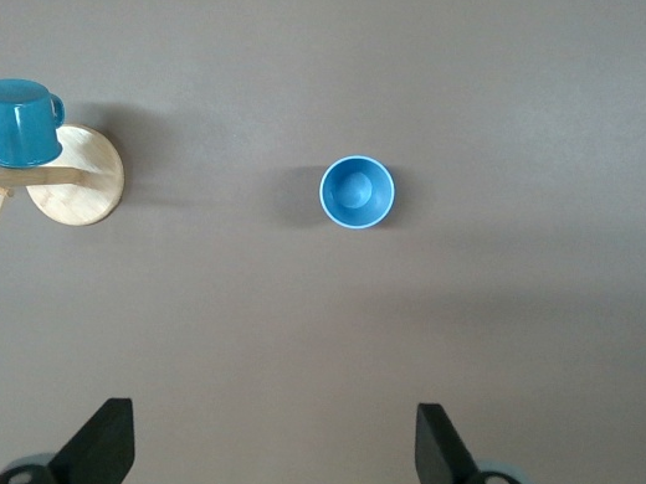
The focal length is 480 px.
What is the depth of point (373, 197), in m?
0.606
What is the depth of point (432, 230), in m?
0.624
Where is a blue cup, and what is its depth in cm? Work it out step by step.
Position in the image: (21, 113)
Edges: (22, 80), (22, 166)
Apparent size = 166 - 80 = 86 px
True size ≈ 8.8 cm
Distance = focal length * true size / apparent size = 480 * 8.8 / 86 = 49.1 cm
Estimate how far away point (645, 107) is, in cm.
58.6
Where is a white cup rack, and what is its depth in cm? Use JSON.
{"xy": [76, 188], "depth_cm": 62.5}
